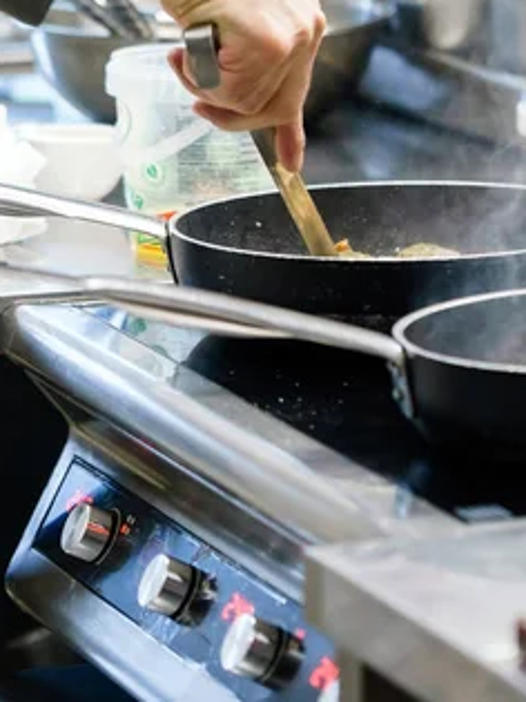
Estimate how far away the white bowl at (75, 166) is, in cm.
313.2
